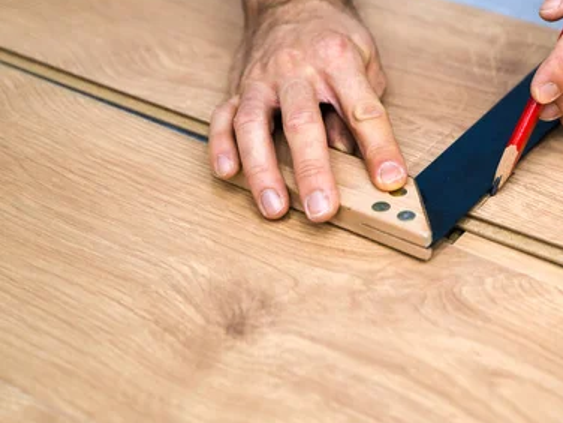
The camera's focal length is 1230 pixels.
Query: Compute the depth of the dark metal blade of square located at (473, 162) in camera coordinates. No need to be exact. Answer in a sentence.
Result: It's about 23 inches away.
